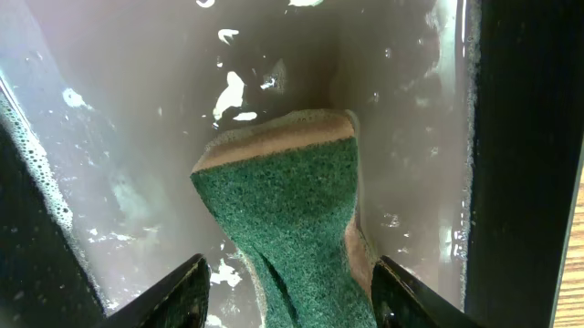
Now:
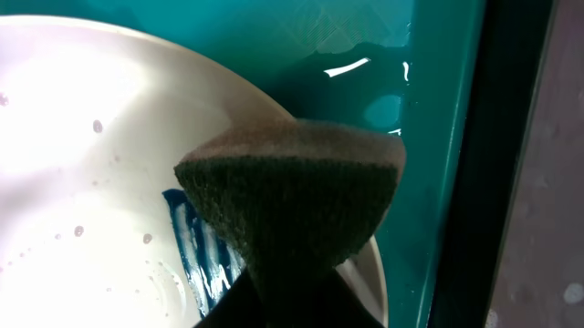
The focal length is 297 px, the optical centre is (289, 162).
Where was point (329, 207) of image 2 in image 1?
moved
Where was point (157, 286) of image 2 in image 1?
out of view
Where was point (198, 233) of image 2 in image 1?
out of view
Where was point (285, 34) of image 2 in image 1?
out of view
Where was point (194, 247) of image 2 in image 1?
out of view
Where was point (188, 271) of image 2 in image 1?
out of view
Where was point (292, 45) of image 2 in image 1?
out of view
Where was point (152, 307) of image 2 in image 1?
out of view
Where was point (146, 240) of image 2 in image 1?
out of view
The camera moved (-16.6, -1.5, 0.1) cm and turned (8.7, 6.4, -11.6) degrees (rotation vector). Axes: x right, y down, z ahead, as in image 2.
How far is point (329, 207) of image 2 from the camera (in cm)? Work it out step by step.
Match in image 1: it moved, so can't triangulate
Depth by eye ≈ 6.8 cm
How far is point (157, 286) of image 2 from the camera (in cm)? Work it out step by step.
Match in image 1: out of view, so can't triangulate
Depth by eye ≈ 11.1 cm
